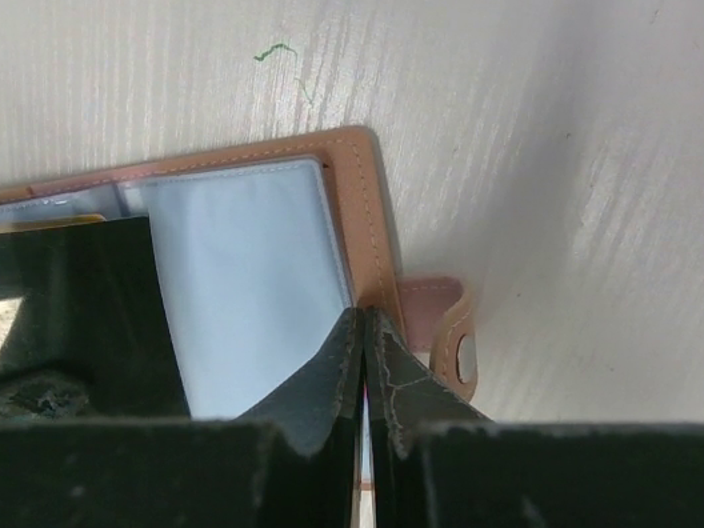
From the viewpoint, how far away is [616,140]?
12.5 cm

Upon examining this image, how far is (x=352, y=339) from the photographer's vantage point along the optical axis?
0.118 meters

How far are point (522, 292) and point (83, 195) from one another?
122 mm

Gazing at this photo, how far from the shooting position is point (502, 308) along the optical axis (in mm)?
146

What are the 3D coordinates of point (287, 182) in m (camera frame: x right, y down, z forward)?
(-0.016, -0.020, 0.143)

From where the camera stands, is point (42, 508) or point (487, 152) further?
point (487, 152)

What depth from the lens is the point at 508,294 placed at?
0.144 metres

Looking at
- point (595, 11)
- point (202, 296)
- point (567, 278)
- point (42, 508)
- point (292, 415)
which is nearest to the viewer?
point (42, 508)

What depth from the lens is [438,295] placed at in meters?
0.148

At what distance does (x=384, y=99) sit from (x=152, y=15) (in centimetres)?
6.2

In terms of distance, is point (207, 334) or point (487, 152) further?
point (207, 334)

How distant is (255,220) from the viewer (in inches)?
5.83

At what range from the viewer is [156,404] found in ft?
0.560

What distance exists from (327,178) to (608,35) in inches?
2.75

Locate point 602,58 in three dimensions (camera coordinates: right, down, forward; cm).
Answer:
(5.4, -4.4, 12.1)

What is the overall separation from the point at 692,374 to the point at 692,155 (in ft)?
0.178

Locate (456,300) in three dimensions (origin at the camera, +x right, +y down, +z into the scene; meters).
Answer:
(0.027, 0.009, 0.147)

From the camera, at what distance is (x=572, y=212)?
0.133 metres

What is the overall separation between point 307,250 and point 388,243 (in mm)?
21

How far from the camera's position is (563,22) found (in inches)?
4.73

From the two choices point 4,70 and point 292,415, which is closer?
point 292,415

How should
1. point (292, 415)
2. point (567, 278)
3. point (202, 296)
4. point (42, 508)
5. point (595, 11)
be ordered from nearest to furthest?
point (42, 508) < point (292, 415) < point (595, 11) < point (567, 278) < point (202, 296)

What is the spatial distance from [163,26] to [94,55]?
0.073ft
